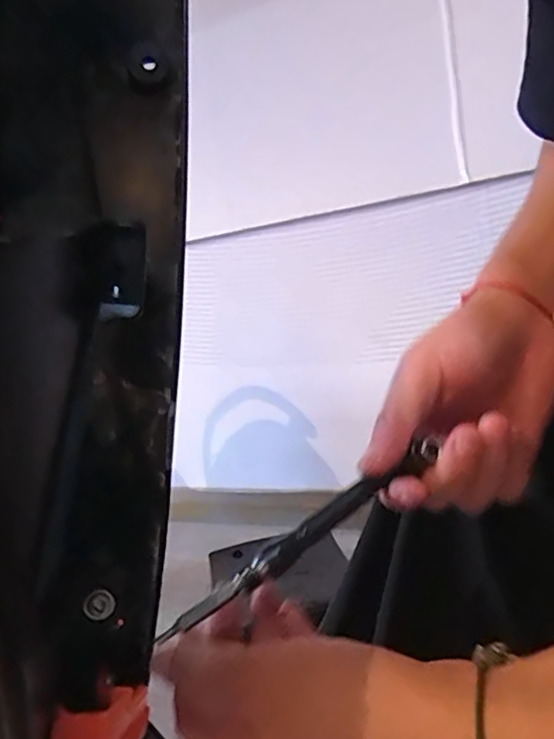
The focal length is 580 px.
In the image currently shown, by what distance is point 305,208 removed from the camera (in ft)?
4.077

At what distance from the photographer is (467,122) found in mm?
1081

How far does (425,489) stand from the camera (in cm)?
26.2

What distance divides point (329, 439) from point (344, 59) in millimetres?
778

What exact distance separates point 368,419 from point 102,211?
1058 millimetres

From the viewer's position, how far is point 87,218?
24.7 cm

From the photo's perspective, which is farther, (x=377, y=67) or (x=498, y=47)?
(x=377, y=67)

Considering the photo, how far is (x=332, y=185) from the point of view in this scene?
4.040 feet

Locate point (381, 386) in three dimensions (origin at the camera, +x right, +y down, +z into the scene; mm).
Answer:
(223, 37, 1245)

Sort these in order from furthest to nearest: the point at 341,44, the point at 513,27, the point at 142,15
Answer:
the point at 341,44, the point at 513,27, the point at 142,15

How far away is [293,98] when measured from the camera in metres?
1.174

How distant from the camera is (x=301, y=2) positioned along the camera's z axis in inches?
43.93

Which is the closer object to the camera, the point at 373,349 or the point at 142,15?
the point at 142,15

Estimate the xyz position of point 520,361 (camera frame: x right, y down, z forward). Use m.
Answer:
(0.120, -0.004, 0.288)

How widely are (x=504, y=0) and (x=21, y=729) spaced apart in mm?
1230

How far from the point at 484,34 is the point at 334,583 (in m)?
1.037

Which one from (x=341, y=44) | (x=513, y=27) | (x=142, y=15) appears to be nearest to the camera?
(x=142, y=15)

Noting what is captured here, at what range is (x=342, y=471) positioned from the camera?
1.281 meters

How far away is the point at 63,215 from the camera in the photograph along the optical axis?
0.812ft

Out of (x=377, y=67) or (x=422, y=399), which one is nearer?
(x=422, y=399)

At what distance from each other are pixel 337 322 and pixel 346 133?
39.0 centimetres

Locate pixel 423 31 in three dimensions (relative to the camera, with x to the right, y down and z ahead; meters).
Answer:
(0.289, -0.666, 1.151)

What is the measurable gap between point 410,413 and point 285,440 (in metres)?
0.988
